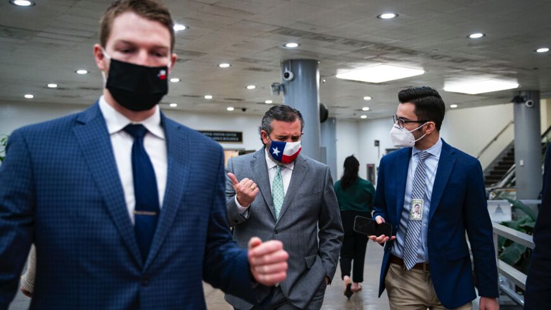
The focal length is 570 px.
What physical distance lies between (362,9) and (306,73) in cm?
386

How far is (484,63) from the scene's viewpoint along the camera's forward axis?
13719mm

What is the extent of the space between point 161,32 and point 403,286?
244 cm

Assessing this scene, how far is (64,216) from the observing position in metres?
1.50

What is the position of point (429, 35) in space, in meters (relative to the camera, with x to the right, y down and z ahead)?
(2.88, -2.23, 10.59)

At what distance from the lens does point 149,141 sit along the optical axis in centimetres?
169

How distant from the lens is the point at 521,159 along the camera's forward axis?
1852cm

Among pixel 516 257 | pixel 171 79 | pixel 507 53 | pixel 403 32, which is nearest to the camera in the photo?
pixel 516 257

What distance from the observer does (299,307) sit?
3309 millimetres

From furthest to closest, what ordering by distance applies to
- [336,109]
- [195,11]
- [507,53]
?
1. [336,109]
2. [507,53]
3. [195,11]

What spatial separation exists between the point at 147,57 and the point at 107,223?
0.50 meters

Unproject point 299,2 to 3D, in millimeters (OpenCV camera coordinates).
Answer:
(344, -2204, 8234)

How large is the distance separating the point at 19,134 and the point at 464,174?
2605 millimetres

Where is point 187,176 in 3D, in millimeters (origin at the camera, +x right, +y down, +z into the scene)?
(-257, 63, 1662)

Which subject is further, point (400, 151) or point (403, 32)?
point (403, 32)

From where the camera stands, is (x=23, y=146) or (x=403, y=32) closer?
(x=23, y=146)

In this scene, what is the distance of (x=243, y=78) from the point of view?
51.0ft

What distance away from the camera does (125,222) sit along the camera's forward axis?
4.98 ft

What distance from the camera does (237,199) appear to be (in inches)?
128

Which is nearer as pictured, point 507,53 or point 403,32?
point 403,32

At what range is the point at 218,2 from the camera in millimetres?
8094

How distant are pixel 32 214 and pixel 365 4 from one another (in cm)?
755

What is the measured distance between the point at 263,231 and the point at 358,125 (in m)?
27.6
